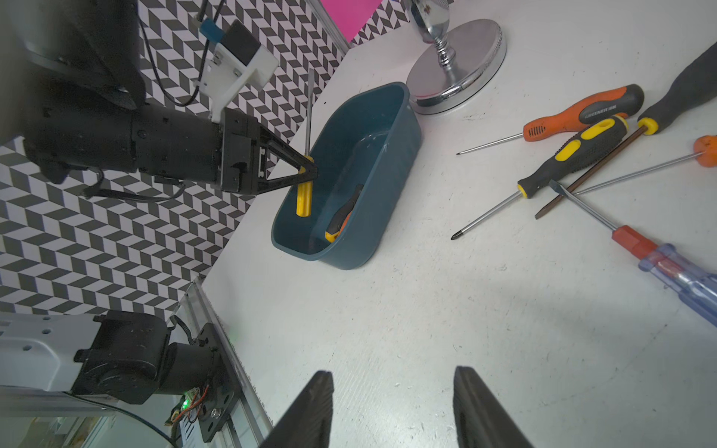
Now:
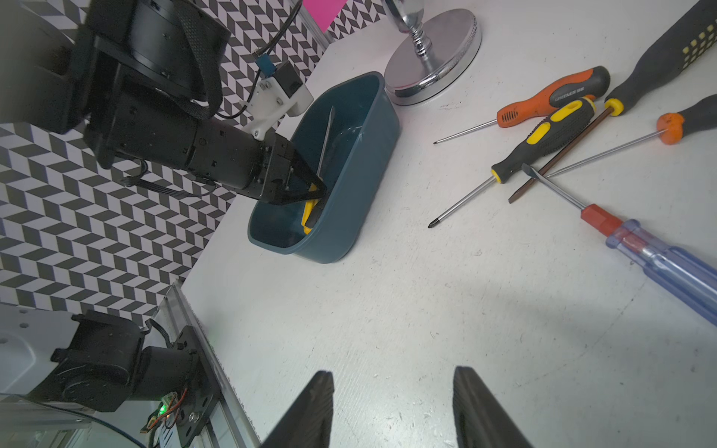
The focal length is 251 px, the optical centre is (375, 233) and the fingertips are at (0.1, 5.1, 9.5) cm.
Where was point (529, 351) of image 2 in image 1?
[555, 370]
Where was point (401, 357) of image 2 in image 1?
[423, 368]
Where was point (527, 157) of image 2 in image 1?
[555, 174]
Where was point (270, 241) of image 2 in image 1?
[295, 247]
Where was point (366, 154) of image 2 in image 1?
[390, 164]
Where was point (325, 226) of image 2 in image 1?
[349, 235]
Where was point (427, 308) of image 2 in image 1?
[450, 320]
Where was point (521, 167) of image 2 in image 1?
[549, 183]
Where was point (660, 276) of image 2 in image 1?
[697, 303]
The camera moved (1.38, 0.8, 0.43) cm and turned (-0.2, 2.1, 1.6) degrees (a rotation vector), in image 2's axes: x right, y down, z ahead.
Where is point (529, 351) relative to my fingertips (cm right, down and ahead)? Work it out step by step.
Match in image 1: (555, 370)
Lens distortion: small
Corrected for the turn = (555, 370) rotated by (0.2, -2.1, -1.6) degrees = (545, 361)
Disparity in x = 545 - 529 = 16 px
Pixels from centre = 545 - 375 = 170 px
Depth = (focal length · move right - pixels from centre · move ahead) / disparity = (251 · 1.38 - 170 · 0.43) / 16 = (346.38 - 73.1) / 16 = 273.28 / 16 = 17.1 cm
Right of the camera ≈ 10.4 cm
Down from the camera ≈ 7.5 cm
Offset = (right, down, depth) - fingertips = (10.4, 7.5, 17.1) - (0.1, 5.1, 9.5) = (10.3, 2.4, 7.6) cm
Between the fingers? no
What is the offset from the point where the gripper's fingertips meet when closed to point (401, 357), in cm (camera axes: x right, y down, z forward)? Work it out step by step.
Match in image 1: (423, 368)
Lens distortion: small
Corrected for the turn = (423, 368) rotated by (0.2, -2.1, -1.6) degrees = (417, 365)
Disparity in x = 417 - 401 = 16 px
Pixels from centre = 417 - 375 = 42 px
Depth = (focal length · move right - pixels from centre · move ahead) / disparity = (251 · 1.38 - 42 · 0.43) / 16 = (346.38 - 18.06) / 16 = 328.32 / 16 = 20.5 cm
Right of the camera ≈ 2.1 cm
Down from the camera ≈ 9.5 cm
Offset = (right, down, depth) - fingertips = (2.1, 9.5, 20.5) - (0.1, 5.1, 9.5) = (2.0, 4.4, 11.0) cm
Between the fingers? no
